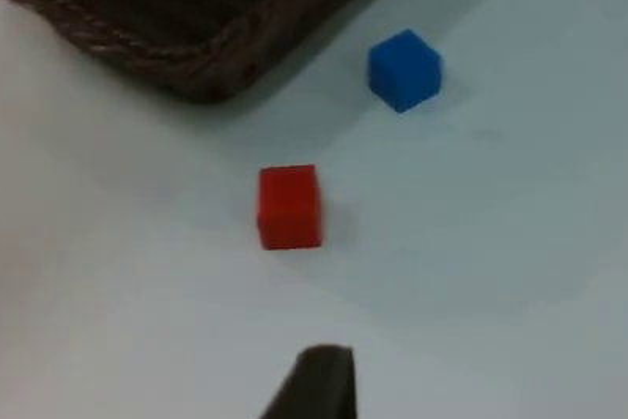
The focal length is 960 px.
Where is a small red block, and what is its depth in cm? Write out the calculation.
Location: (290, 210)
Edges: (289, 167), (289, 248)
Apparent size = 248 − 167 = 81 px
Physical size ≈ 3.9 cm
Depth = focal length × physical size / apparent size = 960 × 3.9 / 81 = 46.2 cm
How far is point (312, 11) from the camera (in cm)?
53.4
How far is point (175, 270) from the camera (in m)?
0.461
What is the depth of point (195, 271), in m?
0.460
